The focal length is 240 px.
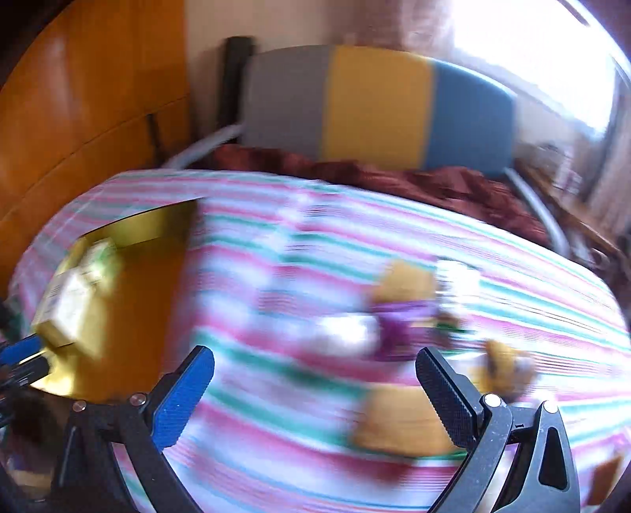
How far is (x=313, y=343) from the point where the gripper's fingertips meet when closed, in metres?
0.091

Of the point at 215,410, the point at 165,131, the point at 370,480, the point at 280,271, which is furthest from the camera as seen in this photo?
the point at 165,131

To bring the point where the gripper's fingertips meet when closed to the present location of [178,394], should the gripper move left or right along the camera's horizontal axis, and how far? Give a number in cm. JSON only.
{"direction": "left", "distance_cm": 5.1}

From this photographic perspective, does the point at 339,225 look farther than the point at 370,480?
Yes

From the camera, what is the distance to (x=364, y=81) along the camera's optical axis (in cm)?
64.1

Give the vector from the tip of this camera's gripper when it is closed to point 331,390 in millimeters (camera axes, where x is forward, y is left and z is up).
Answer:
(57, -14, -59)

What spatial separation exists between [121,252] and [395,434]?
1.421 feet

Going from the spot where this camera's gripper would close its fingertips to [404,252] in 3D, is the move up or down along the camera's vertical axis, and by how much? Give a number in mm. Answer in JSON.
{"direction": "up", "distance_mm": 67}

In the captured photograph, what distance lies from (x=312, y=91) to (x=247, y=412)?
3.157 ft

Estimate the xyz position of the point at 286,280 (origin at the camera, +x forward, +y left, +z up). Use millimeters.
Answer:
(270, 31, -5)

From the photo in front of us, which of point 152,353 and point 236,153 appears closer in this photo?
point 152,353

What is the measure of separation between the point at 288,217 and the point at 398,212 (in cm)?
17.6

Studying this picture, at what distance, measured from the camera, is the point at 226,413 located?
0.555ft

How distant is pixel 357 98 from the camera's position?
68.7cm

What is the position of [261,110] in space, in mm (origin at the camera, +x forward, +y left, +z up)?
(797, 211, 666)

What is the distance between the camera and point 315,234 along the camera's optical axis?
321 mm

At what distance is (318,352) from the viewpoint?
8.28 inches

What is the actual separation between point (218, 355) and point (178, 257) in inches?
6.24

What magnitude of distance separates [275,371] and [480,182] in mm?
614

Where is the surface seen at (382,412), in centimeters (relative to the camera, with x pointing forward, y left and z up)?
(15.2, -5.0, -9.9)

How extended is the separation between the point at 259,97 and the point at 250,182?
2.114 ft

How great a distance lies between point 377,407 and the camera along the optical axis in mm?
157

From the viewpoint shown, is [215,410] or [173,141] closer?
[215,410]

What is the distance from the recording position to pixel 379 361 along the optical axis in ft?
0.675

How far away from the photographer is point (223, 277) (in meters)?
0.267

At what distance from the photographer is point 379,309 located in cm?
19.3

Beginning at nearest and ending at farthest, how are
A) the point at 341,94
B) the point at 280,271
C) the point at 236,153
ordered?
the point at 280,271 < the point at 236,153 < the point at 341,94
